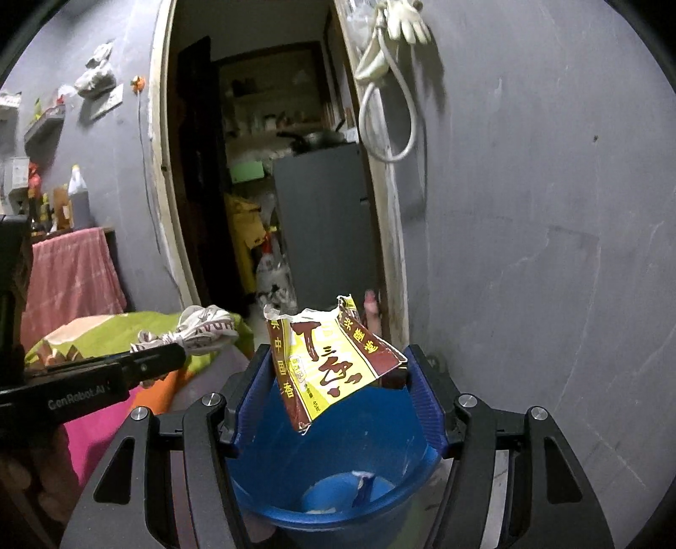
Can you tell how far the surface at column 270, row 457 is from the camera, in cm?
32.3 centimetres
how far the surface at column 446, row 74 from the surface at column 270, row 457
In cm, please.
85.8 centimetres
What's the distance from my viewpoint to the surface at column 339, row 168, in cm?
107.5 centimetres
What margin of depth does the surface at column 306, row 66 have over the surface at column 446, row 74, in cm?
116.2 centimetres
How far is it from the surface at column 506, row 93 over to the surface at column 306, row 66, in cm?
200.9 centimetres
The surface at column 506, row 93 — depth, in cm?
29.6 centimetres
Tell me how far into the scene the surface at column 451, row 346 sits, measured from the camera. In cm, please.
76.6 centimetres
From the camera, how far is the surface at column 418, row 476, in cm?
16.0 centimetres
